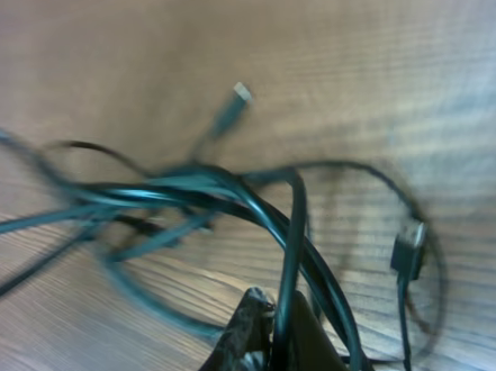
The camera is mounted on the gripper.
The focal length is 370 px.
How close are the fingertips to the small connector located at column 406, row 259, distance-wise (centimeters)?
11.1 cm

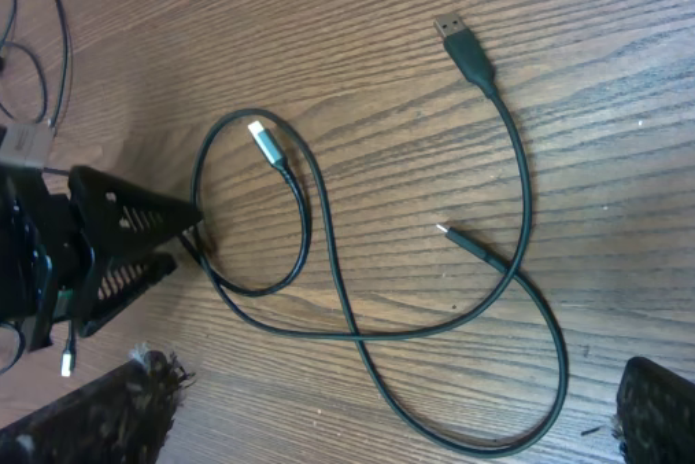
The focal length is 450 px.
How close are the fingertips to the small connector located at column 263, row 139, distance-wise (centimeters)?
23.1 cm

